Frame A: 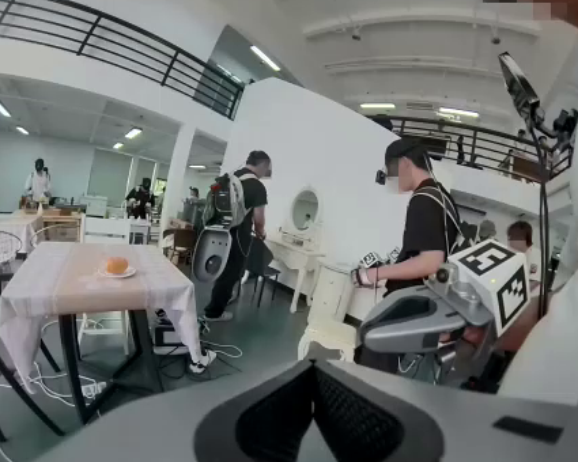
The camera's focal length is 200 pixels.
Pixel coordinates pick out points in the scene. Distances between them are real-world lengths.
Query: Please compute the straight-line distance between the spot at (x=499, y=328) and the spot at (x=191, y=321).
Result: 0.96 m
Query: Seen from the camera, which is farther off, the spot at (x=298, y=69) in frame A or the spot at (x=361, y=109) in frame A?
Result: the spot at (x=361, y=109) in frame A
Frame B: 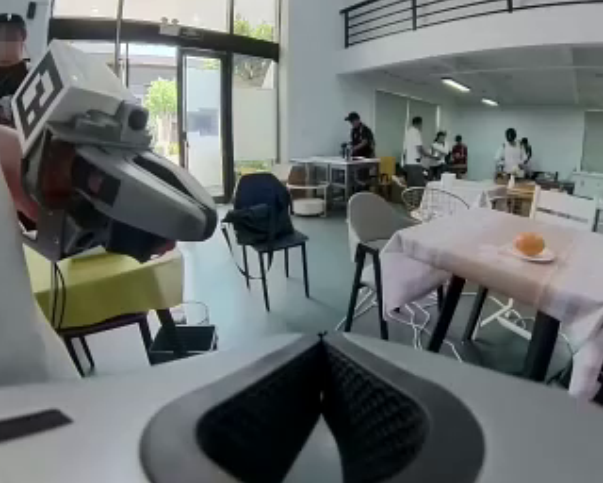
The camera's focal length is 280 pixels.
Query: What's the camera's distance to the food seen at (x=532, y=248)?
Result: 0.71 m
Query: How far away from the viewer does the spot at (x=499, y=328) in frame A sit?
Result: 0.13 m
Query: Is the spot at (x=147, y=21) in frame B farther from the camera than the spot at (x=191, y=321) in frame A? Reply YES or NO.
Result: YES
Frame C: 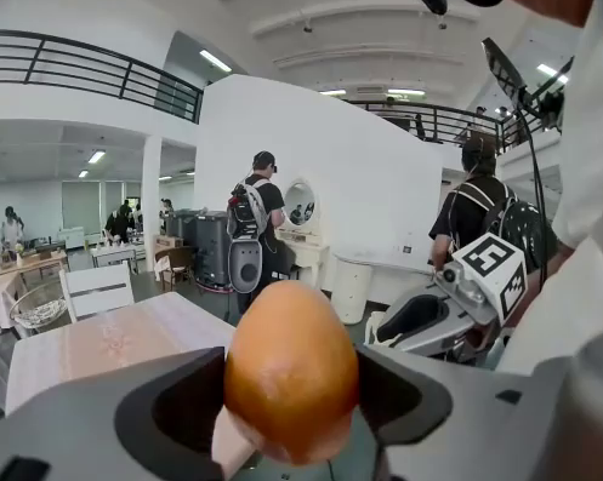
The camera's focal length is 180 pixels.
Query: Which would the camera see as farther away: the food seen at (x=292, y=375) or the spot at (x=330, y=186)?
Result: the spot at (x=330, y=186)
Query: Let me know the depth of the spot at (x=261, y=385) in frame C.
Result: 0.07 m
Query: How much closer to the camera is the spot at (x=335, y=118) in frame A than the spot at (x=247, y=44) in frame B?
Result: 1.18 m
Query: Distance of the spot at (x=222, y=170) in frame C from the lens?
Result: 3.02 m
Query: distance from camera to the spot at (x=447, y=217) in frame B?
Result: 1.15 m
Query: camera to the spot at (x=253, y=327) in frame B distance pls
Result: 1.76 m
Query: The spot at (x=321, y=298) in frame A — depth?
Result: 2.01 m
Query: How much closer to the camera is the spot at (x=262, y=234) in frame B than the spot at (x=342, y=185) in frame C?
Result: 0.46 m
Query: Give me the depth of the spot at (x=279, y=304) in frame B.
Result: 2.00 m
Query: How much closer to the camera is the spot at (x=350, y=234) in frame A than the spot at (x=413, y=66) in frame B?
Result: 2.14 m
